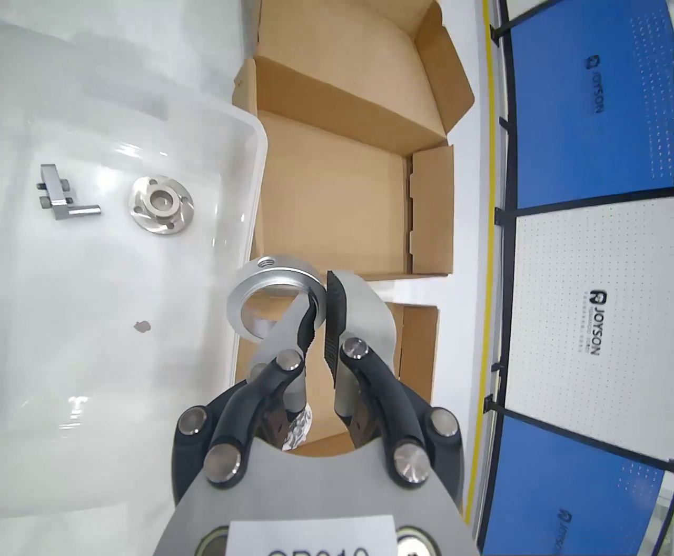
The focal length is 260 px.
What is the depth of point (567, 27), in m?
1.53
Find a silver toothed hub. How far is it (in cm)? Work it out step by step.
Pixel: (160, 205)
Edges: (161, 175), (161, 234)
Size in the image = 234 - 175 = 59 px
Physical size ≈ 5.7 cm
Distance from the camera = focal length · physical size / size in the image = 260 · 5.7 / 59 = 25.1 cm
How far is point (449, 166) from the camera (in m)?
0.38
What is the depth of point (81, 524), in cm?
21.3
